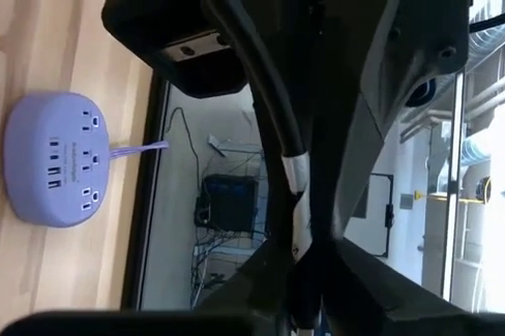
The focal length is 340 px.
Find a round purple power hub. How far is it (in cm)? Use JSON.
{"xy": [54, 155], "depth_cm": 24.6}
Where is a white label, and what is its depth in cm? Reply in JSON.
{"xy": [299, 221], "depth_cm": 9.1}
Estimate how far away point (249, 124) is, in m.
4.20
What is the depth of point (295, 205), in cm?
9.2
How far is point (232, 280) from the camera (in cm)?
6.9
